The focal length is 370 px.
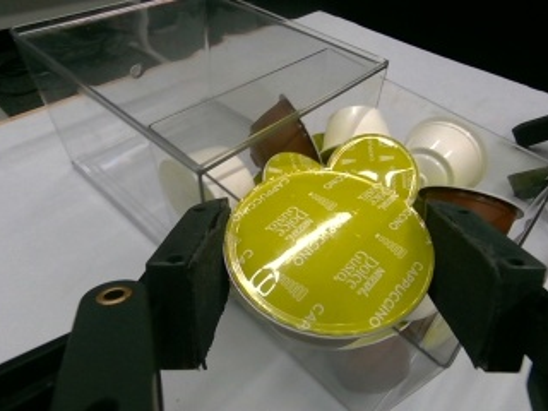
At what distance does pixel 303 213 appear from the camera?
103 millimetres

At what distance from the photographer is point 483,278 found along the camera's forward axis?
7.3cm

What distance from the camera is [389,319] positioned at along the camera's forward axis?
0.083 metres

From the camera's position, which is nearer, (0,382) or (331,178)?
(0,382)

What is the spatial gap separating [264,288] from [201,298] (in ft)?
0.052

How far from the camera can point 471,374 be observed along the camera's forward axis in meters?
0.275

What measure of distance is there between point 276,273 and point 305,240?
0.039ft

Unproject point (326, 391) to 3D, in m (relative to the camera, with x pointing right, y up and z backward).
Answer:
(0.036, -0.128, -0.254)

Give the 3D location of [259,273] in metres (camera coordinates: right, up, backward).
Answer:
(-0.003, -0.016, -0.090)

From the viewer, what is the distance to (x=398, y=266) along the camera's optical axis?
0.091 m

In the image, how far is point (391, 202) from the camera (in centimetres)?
10.8

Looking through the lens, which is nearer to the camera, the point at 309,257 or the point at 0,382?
the point at 0,382

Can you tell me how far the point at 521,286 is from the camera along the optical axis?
68mm

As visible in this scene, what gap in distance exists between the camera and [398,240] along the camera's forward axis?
0.095 m

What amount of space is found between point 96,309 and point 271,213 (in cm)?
5.1

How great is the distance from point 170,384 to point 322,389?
0.103 m

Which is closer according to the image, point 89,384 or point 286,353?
point 89,384

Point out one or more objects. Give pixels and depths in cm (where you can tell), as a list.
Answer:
- yellow-green foil lid [329,252]: 9.3 cm
- clear plastic box [184,77]
